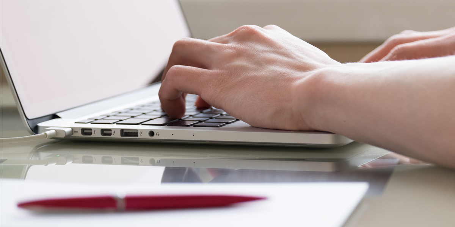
range the black keyboard key located at (x=159, y=122) to the laptop keyboard located at (x=162, y=118) = 16 mm
farther from lens, the red pen or the laptop keyboard = the laptop keyboard
3D distance between the red pen located at (x=135, y=201) and the point at (x=452, y=100) = 170 mm
nearer item, the point at (x=416, y=93) vs the point at (x=29, y=28) = the point at (x=416, y=93)
measured depth of the black keyboard key located at (x=159, y=122) = 436 mm
the point at (x=32, y=3) depth from viewpoint = 499 mm
the point at (x=452, y=100) distance to camera = 324 mm
range the point at (x=29, y=28) to the point at (x=416, y=93) = 305 mm
